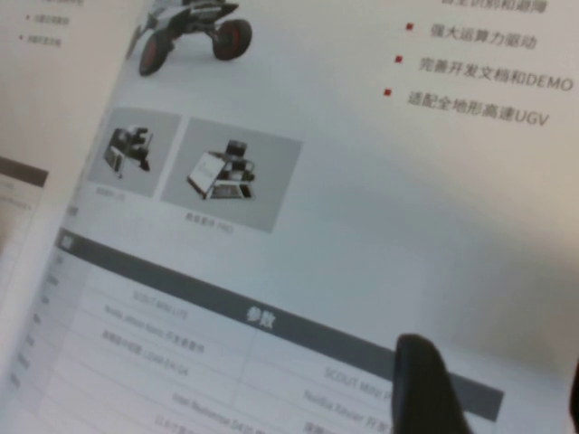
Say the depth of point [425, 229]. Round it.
The depth is 14 centimeters.
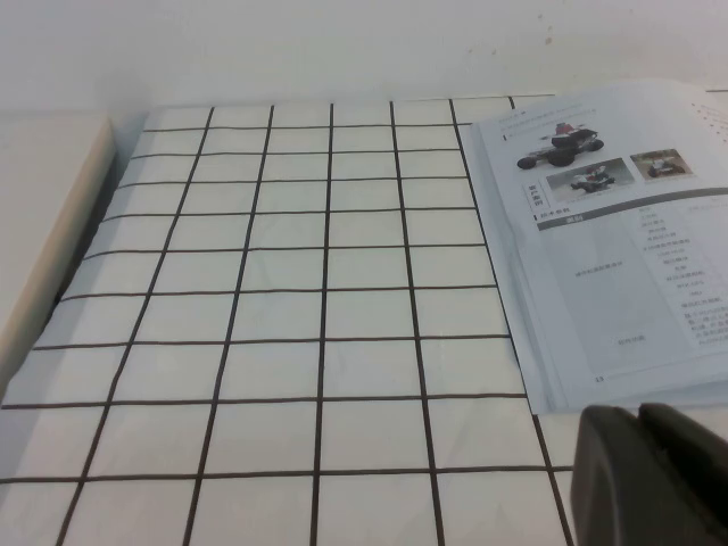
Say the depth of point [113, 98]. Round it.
The depth is 58 centimeters.
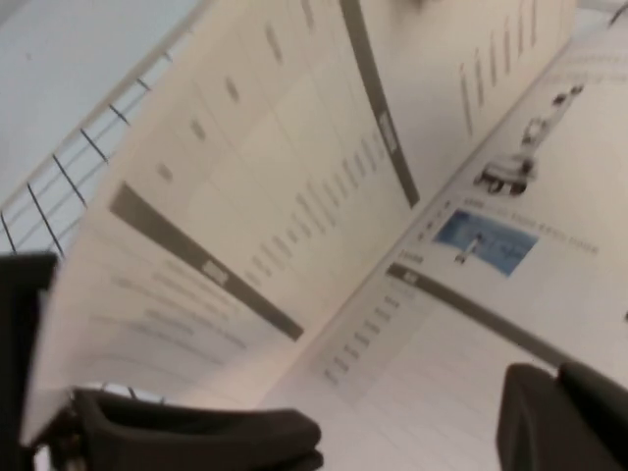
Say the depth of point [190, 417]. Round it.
The depth is 18 centimeters.
